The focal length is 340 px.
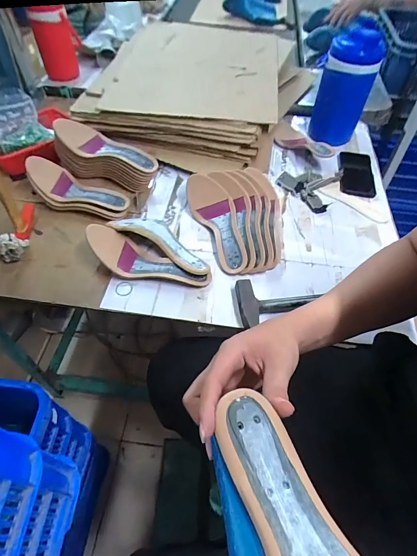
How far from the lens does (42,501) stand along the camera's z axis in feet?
1.50

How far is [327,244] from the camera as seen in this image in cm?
69.5

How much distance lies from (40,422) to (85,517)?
0.57 m

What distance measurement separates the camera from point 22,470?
1.345 ft

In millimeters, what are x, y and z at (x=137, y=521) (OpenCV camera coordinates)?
(-220, 753, 1037)

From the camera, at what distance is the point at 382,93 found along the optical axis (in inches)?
43.86

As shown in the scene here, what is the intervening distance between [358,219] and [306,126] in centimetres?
40.9

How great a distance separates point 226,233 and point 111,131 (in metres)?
0.46

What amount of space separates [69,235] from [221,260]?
32.7 cm

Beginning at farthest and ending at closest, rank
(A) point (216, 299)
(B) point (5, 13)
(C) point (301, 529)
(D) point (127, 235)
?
(B) point (5, 13) → (D) point (127, 235) → (A) point (216, 299) → (C) point (301, 529)

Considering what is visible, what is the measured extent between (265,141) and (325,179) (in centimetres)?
17.7

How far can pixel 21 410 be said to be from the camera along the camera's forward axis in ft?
2.80

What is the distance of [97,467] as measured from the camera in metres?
1.08

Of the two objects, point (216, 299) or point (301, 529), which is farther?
point (216, 299)

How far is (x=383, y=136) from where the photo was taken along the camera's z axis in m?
1.23

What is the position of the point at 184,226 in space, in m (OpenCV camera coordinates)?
(-0.052, -0.110, 0.711)

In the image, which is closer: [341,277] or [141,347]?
[341,277]

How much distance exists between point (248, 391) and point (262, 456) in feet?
0.17

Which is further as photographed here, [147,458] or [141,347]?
[141,347]

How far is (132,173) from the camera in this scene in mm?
785

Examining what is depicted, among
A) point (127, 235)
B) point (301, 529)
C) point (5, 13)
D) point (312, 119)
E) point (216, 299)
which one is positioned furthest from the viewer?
point (5, 13)

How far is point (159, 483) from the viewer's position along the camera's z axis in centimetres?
110.9

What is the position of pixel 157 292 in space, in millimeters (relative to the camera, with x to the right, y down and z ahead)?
(-92, 27, 610)
